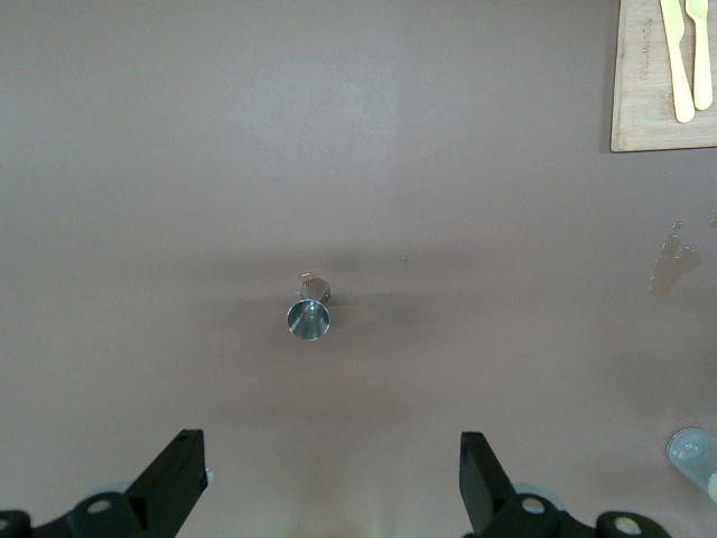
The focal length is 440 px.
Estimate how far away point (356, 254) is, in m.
0.581
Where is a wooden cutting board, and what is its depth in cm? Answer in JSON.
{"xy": [645, 123], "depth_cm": 53.9}
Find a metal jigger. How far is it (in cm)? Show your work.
Location: (307, 318)
Endpoints: (297, 303), (330, 316)
Apparent size = √((330 - 297)² + (316 - 303)²) = 35 px
True size ≈ 4.0 cm
Distance = focal length × true size / apparent size = 440 × 4.0 / 35 = 50.3 cm
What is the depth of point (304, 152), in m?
0.545
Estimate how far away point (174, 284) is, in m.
0.577
